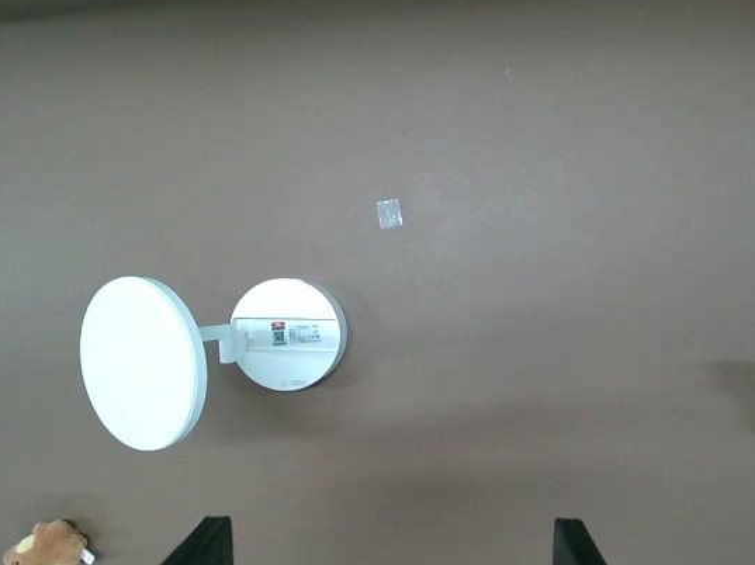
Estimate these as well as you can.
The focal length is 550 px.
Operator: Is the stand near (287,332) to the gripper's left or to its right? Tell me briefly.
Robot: Should be left.
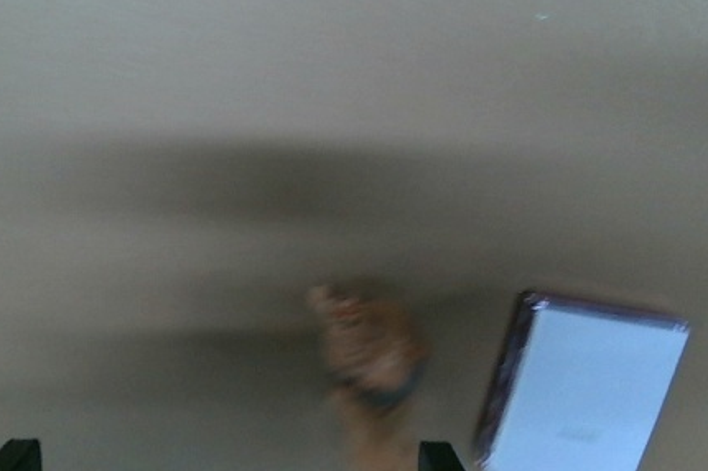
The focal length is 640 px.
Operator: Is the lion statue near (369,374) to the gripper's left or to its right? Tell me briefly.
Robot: Should be right.
